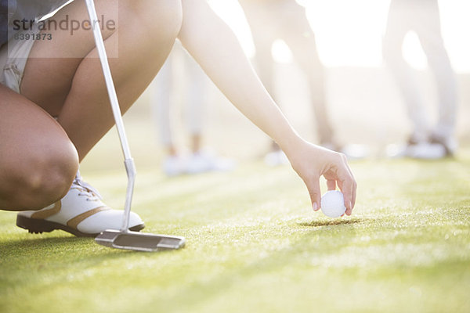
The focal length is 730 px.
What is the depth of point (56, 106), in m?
1.29
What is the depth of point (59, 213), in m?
1.21
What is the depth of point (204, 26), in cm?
113.6
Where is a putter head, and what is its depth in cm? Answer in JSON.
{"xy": [139, 241], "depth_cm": 99.6}
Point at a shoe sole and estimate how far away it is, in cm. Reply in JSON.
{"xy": [52, 226], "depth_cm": 123.2}
